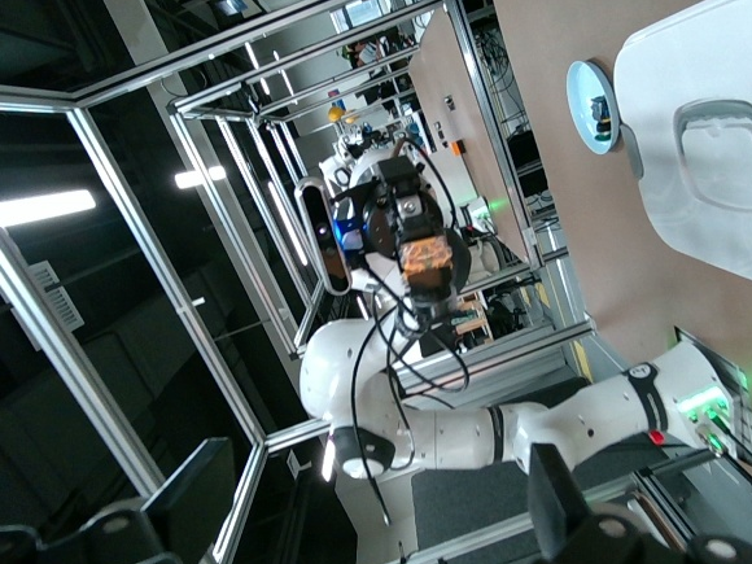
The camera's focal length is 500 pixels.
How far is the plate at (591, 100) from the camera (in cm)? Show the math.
Real size: about 18.0 cm
Edge pixels: (582, 61), (605, 153)
Size in the image = sqrt((605 - 582)^2 + (153 - 61)^2) = 95 px
Depth = focal length * real size / size in the image = 500 * 18.0 / 95 = 94.7 cm
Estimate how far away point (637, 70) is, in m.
0.501
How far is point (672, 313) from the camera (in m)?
1.010
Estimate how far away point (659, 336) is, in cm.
112.5
